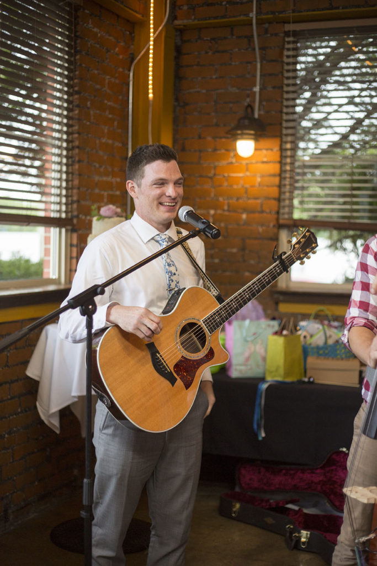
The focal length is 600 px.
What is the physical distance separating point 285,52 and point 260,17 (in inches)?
10.8

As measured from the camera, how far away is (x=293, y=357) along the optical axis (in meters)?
3.24

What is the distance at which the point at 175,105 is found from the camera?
4219 millimetres

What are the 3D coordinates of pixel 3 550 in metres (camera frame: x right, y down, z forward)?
(-0.85, 1.23, 2.77)

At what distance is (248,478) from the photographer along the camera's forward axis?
3248mm

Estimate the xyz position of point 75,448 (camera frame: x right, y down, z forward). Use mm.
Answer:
(-662, 967, 3529)

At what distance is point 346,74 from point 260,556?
9.57ft

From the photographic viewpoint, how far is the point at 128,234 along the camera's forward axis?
208cm

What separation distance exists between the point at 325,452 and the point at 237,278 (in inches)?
56.0

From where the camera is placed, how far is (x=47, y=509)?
127 inches

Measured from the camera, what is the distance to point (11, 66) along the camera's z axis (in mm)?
3078

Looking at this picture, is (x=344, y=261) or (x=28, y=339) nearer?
(x=28, y=339)

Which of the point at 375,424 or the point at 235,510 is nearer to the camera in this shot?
the point at 375,424

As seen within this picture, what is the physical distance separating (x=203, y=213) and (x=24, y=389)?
1.77 meters

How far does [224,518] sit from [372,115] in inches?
103

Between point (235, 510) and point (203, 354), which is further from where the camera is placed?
point (235, 510)

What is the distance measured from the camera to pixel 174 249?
2.18m

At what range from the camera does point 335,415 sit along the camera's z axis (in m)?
3.10

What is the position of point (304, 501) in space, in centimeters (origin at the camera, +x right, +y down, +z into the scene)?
(60, 113, 314)

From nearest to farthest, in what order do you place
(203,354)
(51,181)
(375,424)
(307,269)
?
1. (375,424)
2. (203,354)
3. (51,181)
4. (307,269)

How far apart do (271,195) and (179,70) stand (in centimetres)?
110

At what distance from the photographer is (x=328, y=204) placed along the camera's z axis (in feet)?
13.2

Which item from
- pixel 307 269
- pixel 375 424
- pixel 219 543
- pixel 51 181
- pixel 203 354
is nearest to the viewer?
pixel 375 424
